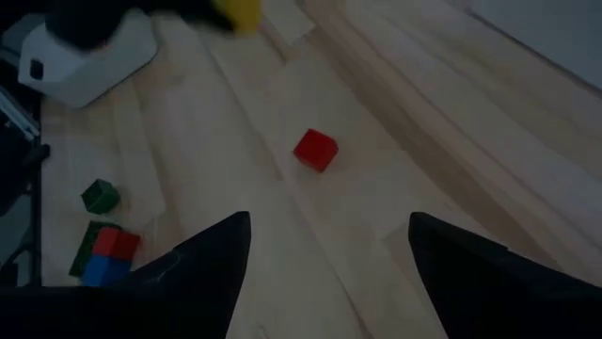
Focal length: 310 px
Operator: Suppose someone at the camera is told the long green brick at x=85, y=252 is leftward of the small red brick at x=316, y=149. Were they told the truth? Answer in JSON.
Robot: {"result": "yes"}
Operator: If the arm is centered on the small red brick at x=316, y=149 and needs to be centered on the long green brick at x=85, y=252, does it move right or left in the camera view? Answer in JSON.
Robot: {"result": "left"}
